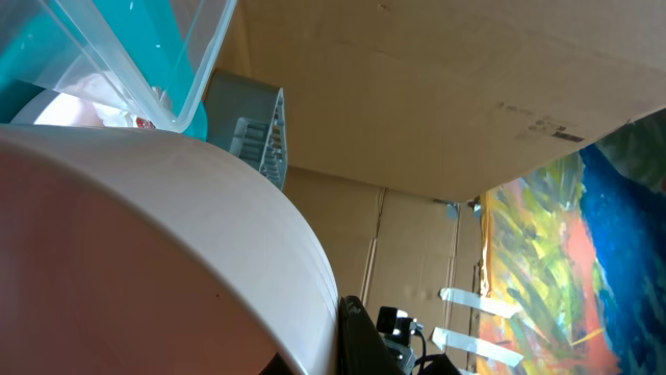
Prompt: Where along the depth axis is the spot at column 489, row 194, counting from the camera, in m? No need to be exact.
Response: ~1.27 metres.

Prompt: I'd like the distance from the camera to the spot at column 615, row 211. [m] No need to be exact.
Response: ~1.33 metres.

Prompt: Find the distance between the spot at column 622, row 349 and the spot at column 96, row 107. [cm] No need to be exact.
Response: ~169 centimetres.

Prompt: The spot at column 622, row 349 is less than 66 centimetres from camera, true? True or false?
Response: False.

